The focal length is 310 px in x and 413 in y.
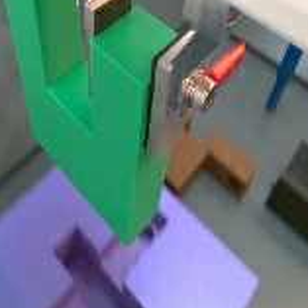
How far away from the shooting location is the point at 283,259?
1.306 feet

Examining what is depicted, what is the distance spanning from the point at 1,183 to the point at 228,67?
1.317 ft

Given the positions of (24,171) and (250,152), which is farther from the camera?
(250,152)

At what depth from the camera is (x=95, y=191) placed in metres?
0.201

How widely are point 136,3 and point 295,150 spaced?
319mm

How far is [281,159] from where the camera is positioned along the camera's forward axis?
485 mm

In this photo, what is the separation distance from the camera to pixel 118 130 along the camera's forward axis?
151mm

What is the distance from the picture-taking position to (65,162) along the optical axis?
21.4 cm

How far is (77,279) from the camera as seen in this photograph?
0.334 m

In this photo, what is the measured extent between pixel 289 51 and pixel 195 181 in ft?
0.654

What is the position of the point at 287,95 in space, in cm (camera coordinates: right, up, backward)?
(22.8, 7.5, -56.6)

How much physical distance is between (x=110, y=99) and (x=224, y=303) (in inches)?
8.69

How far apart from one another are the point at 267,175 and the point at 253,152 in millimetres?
36

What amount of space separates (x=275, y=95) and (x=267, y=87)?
0.181 feet

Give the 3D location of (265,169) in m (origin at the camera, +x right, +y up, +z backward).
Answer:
(0.161, -0.018, -0.471)

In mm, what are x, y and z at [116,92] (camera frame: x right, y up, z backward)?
(-17, 20, -139)

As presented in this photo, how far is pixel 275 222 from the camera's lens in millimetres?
426

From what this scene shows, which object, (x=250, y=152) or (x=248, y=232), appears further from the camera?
(x=250, y=152)

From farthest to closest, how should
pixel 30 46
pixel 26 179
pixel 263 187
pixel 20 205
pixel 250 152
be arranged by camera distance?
pixel 250 152 > pixel 263 187 > pixel 26 179 > pixel 20 205 > pixel 30 46

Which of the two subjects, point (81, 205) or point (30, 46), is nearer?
point (30, 46)

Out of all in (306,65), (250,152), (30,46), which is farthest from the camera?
(306,65)

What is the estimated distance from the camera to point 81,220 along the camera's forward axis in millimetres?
325

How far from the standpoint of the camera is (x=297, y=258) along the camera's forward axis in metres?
0.403
